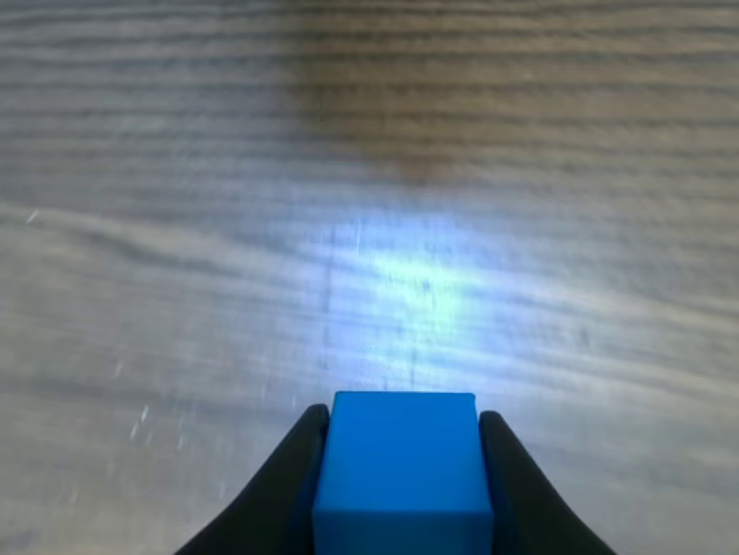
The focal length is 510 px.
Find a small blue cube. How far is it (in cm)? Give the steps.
Pixel: (401, 502)
Opposite edges: (321, 473), (484, 473)
Span in the image = 484 − 321 = 163 px
Real span ≈ 2.4 cm
Distance = focal length × real span ÷ span in the image = 510 × 2.4 ÷ 163 = 7.5 cm
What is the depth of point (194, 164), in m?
0.177
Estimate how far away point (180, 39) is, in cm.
16.5
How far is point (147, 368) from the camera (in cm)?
20.6
